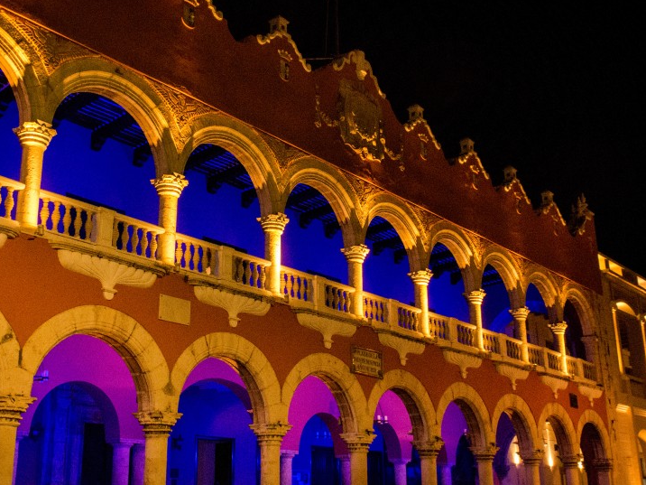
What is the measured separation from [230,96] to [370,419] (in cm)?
660

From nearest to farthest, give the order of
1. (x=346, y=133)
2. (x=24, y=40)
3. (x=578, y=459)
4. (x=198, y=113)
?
(x=24, y=40) < (x=198, y=113) < (x=346, y=133) < (x=578, y=459)

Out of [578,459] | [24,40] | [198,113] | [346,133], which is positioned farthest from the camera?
[578,459]

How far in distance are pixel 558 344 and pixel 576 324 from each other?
319cm

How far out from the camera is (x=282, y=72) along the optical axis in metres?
15.7

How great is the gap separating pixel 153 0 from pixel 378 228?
8.97 m

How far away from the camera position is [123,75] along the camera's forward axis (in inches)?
491

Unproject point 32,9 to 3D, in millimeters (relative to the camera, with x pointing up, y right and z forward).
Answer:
(3351, -4186, 11460)

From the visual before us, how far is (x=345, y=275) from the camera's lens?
20.0 metres

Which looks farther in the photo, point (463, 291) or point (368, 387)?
point (463, 291)

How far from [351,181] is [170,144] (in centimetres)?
478

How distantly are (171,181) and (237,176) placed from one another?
443cm

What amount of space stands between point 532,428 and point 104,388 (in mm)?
11150

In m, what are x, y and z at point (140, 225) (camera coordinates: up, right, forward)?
(0.26, -2.81, 12.41)

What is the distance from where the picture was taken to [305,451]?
69.7ft

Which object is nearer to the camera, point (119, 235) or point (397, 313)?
point (119, 235)

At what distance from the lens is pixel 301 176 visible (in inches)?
610

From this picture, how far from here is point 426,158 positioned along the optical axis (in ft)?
63.1

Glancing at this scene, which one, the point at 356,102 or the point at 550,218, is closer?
the point at 356,102

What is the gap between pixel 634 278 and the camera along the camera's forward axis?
2814 centimetres

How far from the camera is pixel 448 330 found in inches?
730

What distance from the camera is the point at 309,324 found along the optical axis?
14860mm

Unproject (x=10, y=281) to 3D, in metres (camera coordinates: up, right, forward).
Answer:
(-0.51, -4.10, 10.51)
